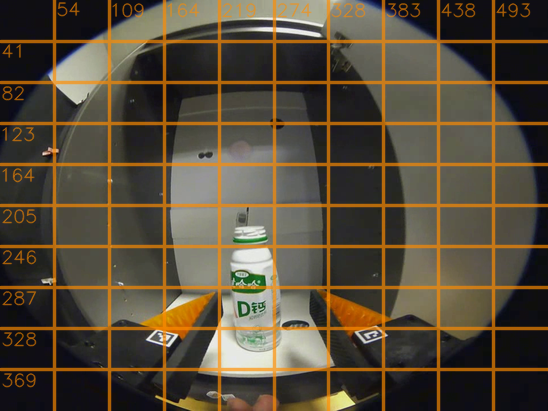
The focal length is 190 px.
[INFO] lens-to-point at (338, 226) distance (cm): 31
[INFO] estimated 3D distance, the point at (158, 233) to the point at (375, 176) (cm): 38
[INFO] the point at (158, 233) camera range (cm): 31
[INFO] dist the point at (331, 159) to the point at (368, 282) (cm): 25
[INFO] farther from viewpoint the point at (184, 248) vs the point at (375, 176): point at (184, 248)
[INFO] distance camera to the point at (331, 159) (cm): 32
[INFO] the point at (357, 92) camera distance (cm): 18
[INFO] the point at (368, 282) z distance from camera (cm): 20
